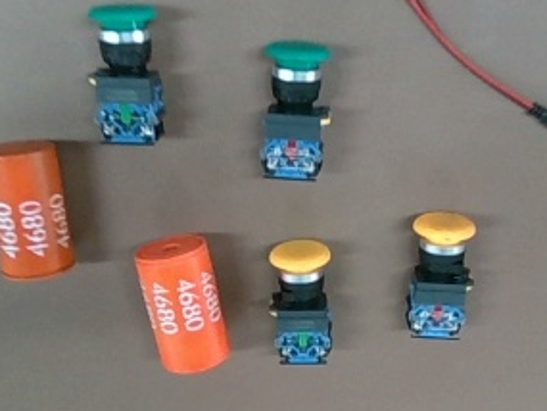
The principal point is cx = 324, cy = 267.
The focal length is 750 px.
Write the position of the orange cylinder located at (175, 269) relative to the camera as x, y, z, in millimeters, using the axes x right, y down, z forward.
(-92, 1, 458)

